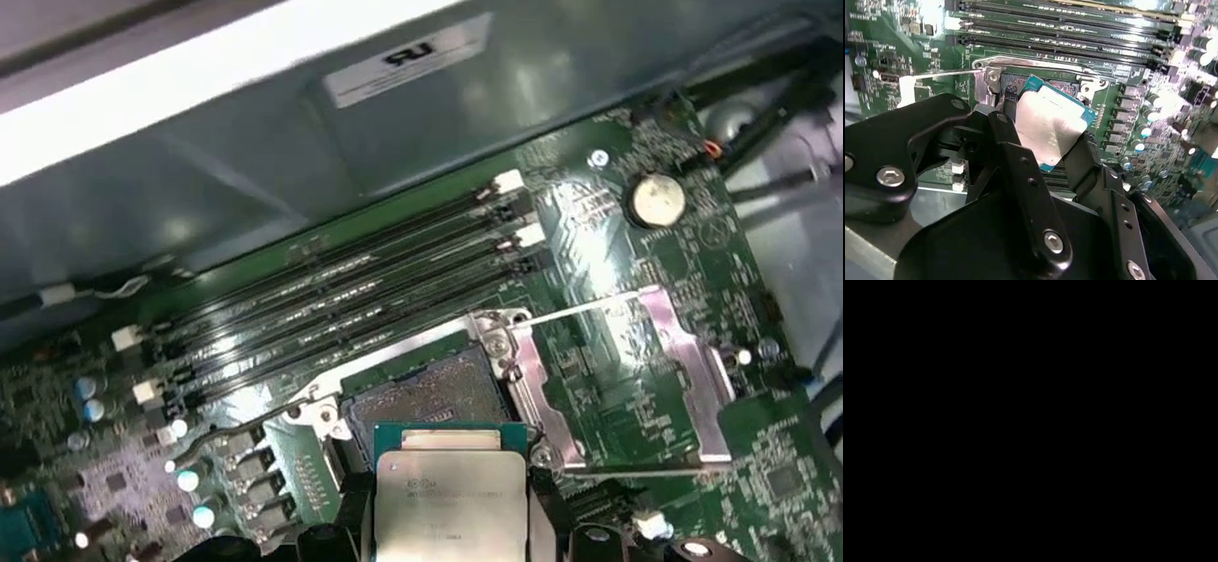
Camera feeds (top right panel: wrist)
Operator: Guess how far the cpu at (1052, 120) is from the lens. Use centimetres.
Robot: Close to 14.1 cm.
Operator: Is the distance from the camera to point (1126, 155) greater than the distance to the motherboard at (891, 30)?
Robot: Yes
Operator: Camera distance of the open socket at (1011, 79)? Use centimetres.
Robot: 18.2 cm or so.
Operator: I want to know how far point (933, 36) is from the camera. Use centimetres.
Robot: 17.1 cm, roughly.
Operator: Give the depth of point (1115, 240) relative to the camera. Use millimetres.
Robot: It's roughly 75 mm from the lens.
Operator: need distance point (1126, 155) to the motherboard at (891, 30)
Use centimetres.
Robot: 21.2 cm
